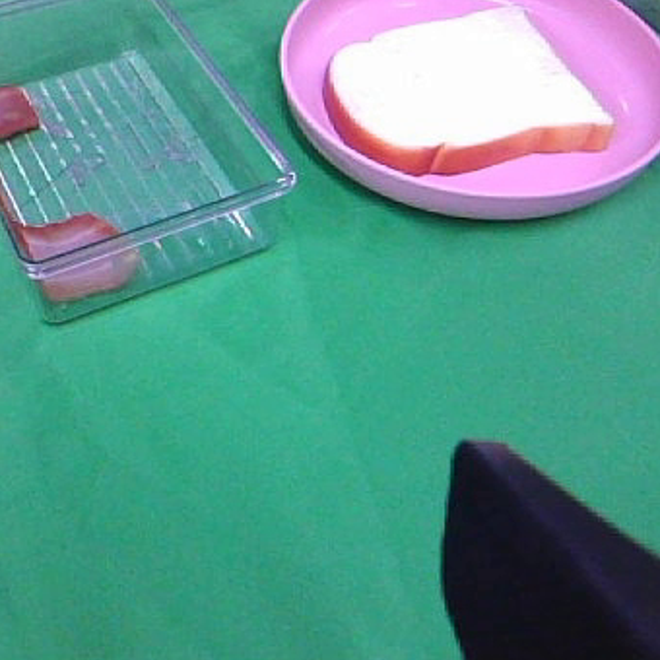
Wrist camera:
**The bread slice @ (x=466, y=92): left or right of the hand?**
right

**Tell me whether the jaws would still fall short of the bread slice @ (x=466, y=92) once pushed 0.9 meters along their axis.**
no

